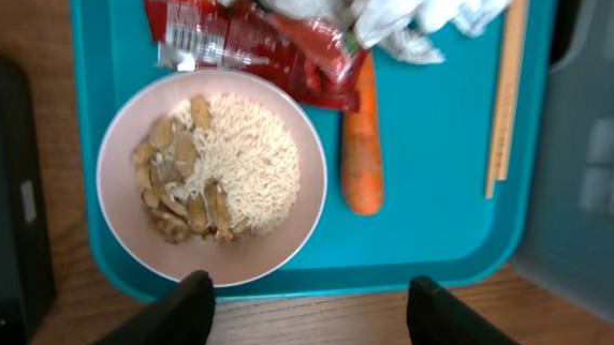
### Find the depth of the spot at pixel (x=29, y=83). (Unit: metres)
about 0.206 m

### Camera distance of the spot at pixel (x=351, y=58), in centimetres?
about 19.8 cm

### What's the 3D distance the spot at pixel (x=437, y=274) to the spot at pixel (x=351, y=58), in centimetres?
about 17.4 cm

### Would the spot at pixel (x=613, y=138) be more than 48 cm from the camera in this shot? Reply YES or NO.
NO

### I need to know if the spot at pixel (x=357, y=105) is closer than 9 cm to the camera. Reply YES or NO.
NO

